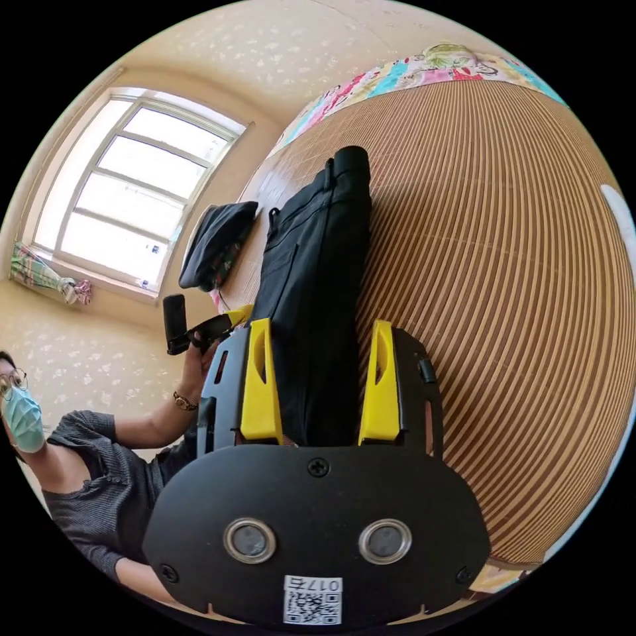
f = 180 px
Question: Find the distance between the spot at column 250, row 211 and the camera. [cm]
Answer: 54.3 centimetres

Question: Check whether the distance from the camera to the spot at column 473, row 423 is below 20 centimetres. (yes/no)
Answer: yes

Question: Distance of the spot at column 238, row 247 from the lens in cm?
Answer: 59.3 centimetres

Question: The spot at column 376, row 260 is how far from the camera in cm?
Answer: 19.4 centimetres

Question: If you measured from the camera, would the spot at column 364, row 487 or the spot at column 169, row 387 be closer?
Answer: the spot at column 364, row 487

Question: Between the spot at column 250, row 211 and the spot at column 473, row 423, what's the distance in cm?
Answer: 73.1 centimetres

Question: i need the depth for the spot at column 153, row 346
[cm]
Answer: 122.2 centimetres

Question: dist the spot at column 169, row 387 to the spot at column 238, row 247 in cm?
Answer: 105.1 centimetres

